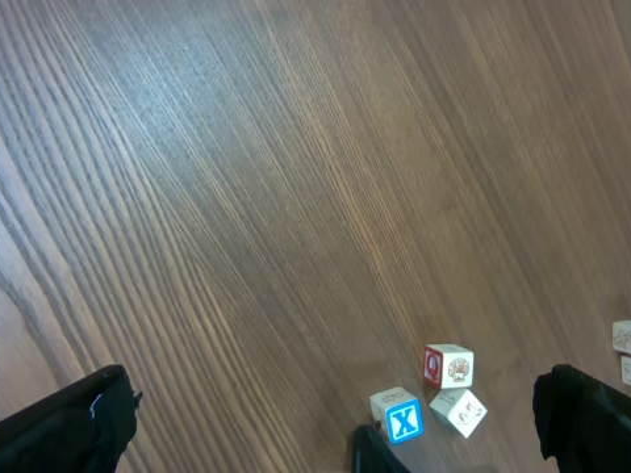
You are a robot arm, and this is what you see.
(1) Horizontal and vertical move so the jaws point at the blue-faced cube at (395, 405)? In m, please. No need to be exact.
Solution: I'd say 0.04 meters to the right and 0.19 meters down.
(2) Do you need to move left to be aligned with the horse cube at (450, 360)?
Solution: No
(3) After a 0.4 meters push forward along its pointing axis, is the end effector still shy of the horse cube at (450, 360)?
Solution: No
